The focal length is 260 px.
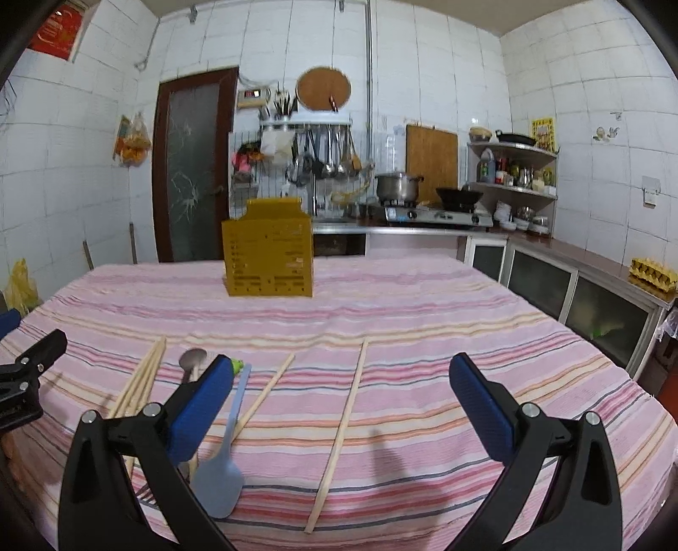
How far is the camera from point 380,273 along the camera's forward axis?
1.757ft

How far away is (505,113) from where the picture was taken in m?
1.622

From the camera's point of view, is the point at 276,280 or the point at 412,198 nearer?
the point at 276,280

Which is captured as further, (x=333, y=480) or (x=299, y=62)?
(x=299, y=62)

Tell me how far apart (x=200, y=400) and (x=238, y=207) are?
175.8 centimetres

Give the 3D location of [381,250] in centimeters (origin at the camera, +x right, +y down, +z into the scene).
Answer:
(20.5, -13.8, 128.8)

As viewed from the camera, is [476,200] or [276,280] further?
[476,200]

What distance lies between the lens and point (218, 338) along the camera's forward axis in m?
0.300

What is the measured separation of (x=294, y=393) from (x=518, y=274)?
5.081 ft

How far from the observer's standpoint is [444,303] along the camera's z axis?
393 mm

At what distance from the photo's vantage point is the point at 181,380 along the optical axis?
22.0 cm

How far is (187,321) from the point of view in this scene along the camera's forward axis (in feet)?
1.092

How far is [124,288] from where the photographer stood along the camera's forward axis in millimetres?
423

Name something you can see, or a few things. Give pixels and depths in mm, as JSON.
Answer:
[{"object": "grey-blue spatula", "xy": [222, 475], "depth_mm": 128}, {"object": "striped tablecloth", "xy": [423, 310], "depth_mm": 377}, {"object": "dark door", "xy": [193, 165], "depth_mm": 1492}, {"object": "yellow perforated holder", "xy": [267, 259], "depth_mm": 419}, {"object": "pot", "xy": [398, 186], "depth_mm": 1333}]

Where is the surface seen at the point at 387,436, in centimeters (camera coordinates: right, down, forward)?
(3.7, 12.2, 17.3)

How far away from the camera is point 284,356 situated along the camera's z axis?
0.905ft

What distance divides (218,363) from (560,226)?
213.3cm

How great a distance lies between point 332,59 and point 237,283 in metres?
1.804
